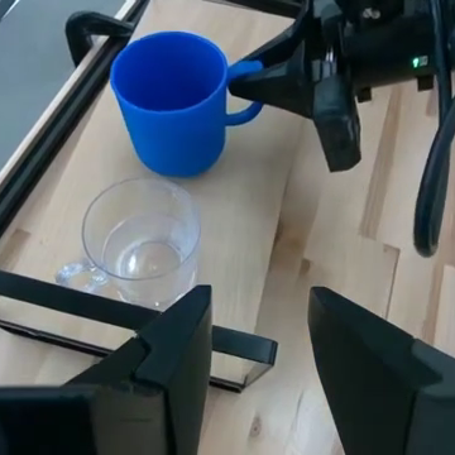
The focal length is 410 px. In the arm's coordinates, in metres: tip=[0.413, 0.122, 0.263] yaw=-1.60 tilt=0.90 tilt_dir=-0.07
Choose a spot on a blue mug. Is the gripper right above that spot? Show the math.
Blue mug: pixel (172, 76)
Spot straight below the gripper: (223, 420)
Offset right in the image ≈ -0.049 m
Offset up in the image ≈ 0.249 m
Image right, in the arm's axes = (cos(yaw), sin(yaw)) = (cos(-1.60), sin(-1.60)) = (-0.029, -1.000)
Image up, in the arm's axes = (-sin(yaw), cos(yaw)) = (1.000, -0.029)
Move = offset right * image right + offset up * image up = -0.049 * (-0.029, -1.000) + 0.249 * (1.000, -0.029) = (0.250, 0.042) m
Goal = tip + move = (0.413, 0.122) + (0.250, 0.042) = (0.663, 0.164) m
Distance to move = sqrt(0.250^2 + 0.042^2) = 0.254 m
Lined up (within 0.02 m)? 0.254 >= 0.02, so no
